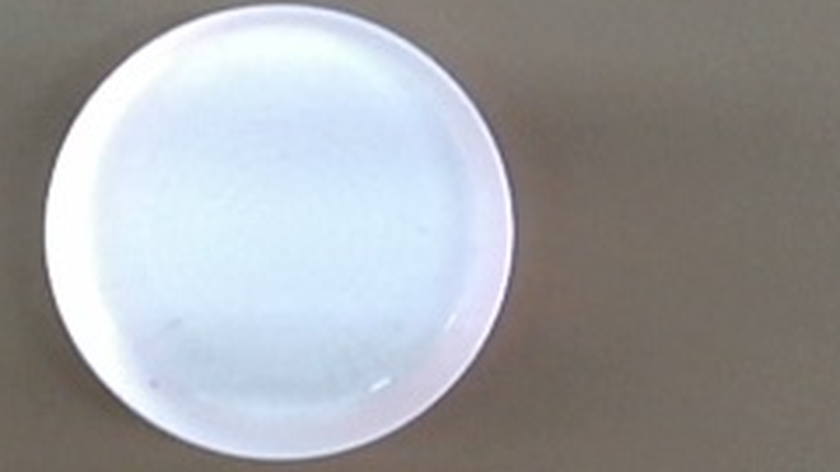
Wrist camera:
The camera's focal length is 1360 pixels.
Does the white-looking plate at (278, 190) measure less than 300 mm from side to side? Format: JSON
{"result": true}
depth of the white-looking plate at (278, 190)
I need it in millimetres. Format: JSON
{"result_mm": 547}
